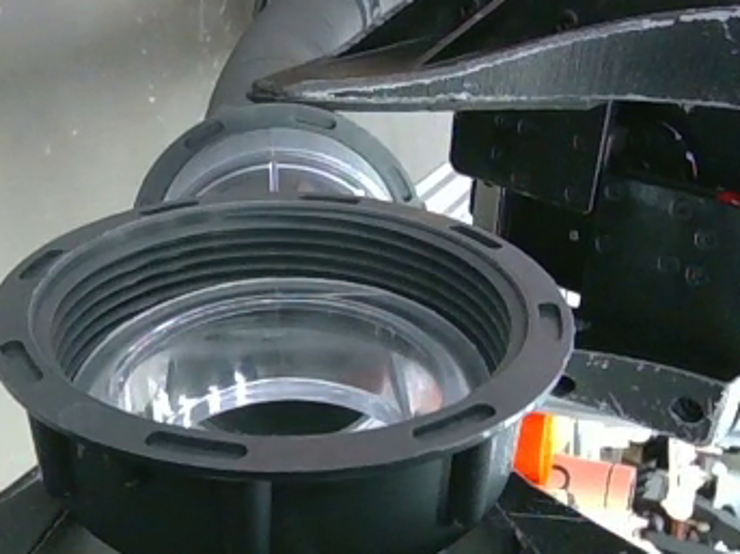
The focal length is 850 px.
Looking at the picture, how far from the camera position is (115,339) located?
0.120m

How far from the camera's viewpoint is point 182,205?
12.6 cm

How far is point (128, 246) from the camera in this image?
0.121 m

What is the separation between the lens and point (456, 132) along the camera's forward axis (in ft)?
0.861

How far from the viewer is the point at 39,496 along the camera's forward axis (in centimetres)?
9.9

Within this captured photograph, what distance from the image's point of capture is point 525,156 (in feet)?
0.813

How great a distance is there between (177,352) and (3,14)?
0.247m

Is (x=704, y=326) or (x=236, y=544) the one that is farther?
(x=704, y=326)

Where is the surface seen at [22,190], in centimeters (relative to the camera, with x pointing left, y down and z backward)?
(14.1, -3.5, -33.2)

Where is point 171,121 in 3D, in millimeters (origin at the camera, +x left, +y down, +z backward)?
(99, -77, -417)

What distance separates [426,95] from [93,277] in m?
0.103

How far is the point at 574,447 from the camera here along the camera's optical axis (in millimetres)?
1371

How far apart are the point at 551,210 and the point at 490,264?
14.7 cm

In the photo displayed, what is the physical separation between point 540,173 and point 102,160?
0.696ft

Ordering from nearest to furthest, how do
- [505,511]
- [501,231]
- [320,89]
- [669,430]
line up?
1. [505,511]
2. [320,89]
3. [669,430]
4. [501,231]

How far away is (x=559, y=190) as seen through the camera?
242 mm

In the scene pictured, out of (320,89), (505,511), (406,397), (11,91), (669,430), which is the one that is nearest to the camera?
(505,511)

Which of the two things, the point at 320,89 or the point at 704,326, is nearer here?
the point at 320,89

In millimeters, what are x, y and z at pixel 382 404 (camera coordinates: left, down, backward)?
(-2, 19, -123)

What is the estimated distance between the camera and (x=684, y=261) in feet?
0.743

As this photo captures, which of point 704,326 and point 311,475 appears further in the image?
point 704,326
